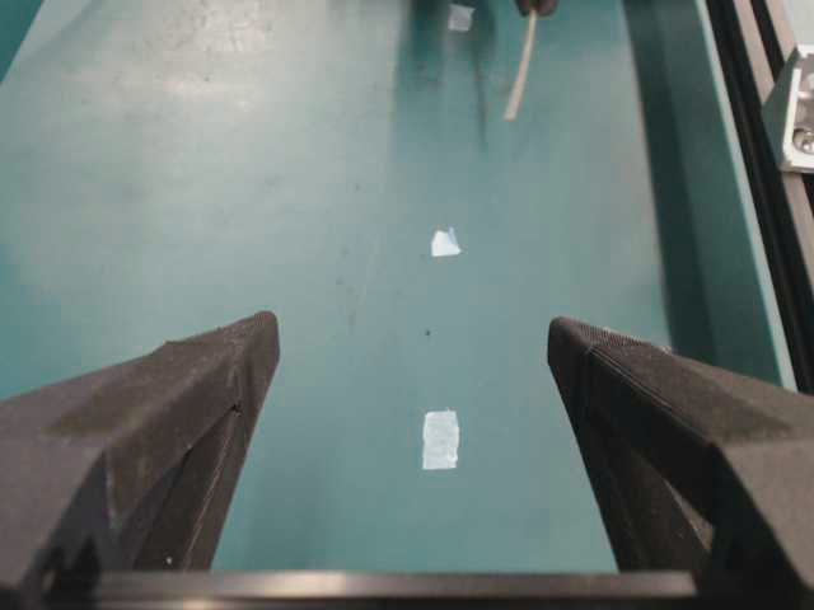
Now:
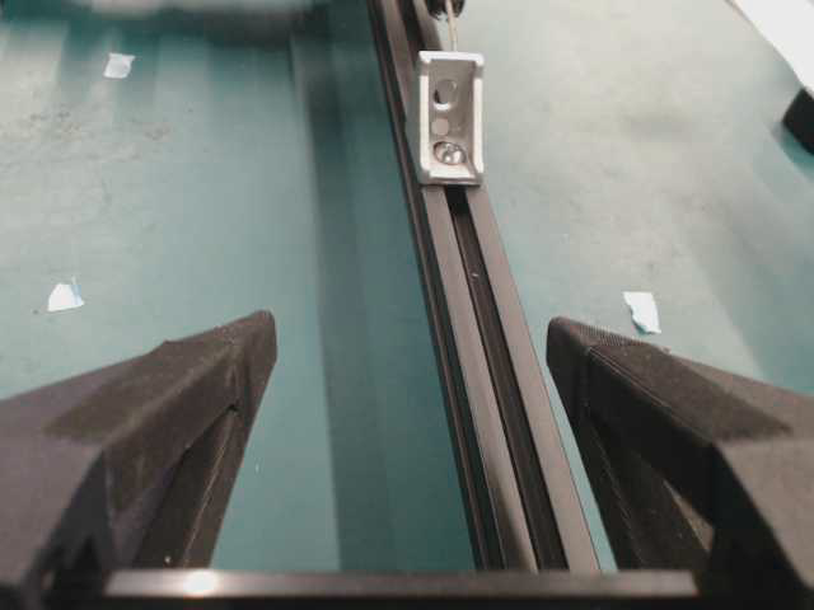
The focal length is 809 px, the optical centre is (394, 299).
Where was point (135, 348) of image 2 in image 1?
[506, 295]
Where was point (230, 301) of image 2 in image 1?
[582, 259]
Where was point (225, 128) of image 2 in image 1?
[562, 87]
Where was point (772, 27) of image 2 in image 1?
out of view
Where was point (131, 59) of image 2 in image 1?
[470, 11]
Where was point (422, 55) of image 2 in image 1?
[799, 48]
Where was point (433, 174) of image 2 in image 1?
[793, 163]
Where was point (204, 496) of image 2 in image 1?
on the gripper
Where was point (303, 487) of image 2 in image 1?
hidden
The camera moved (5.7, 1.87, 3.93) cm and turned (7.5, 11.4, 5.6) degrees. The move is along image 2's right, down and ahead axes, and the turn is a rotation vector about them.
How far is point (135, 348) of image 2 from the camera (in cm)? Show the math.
Same point in image 1: (506, 295)
Lens distortion: small
With the camera's turn undone = (506, 295) rotated by (-7.5, -11.4, -5.6) degrees = (349, 398)
Disparity in x = 349 - 135 = 214 px
Pixels from centre = 349 - 394 = -45 px
Depth = (focal length × move right - pixels from centre × move ahead) / disparity = (809 × 5.7 - (-45) × 3.93) / 214 = (4611.3 - (-176.85)) / 214 = 4788.15 / 214 = 22.4 cm
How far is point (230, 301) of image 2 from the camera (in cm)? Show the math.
Same point in image 1: (582, 259)
Lens distortion: small
With the camera's turn undone = (582, 259) rotated by (-7.5, -11.4, -5.6) degrees = (418, 355)
Disparity in x = 418 - 230 = 188 px
Pixels from centre = 418 - 394 = 24 px
Depth = (focal length × move right - pixels from centre × move ahead) / disparity = (809 × 5.7 - 24 × 3.93) / 188 = (4611.3 - 94.32) / 188 = 4516.98 / 188 = 24.0 cm
